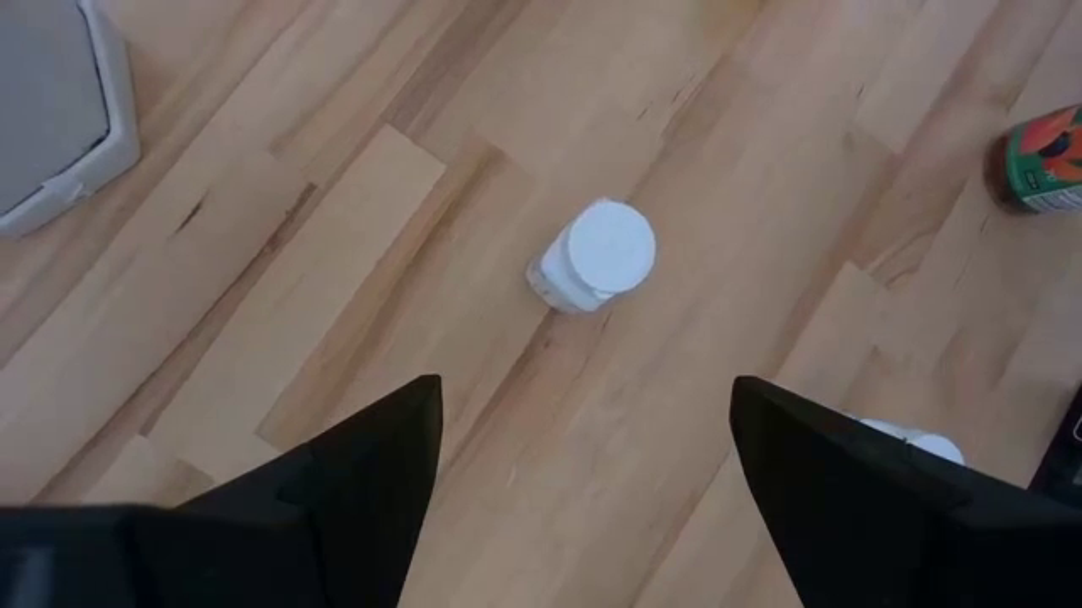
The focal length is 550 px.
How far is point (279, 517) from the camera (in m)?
0.056
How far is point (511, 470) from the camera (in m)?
0.307
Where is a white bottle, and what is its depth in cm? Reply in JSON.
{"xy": [595, 262], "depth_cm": 23.3}
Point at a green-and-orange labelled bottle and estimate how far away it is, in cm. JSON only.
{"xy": [1035, 154], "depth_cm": 33.4}
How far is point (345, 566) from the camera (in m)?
0.065
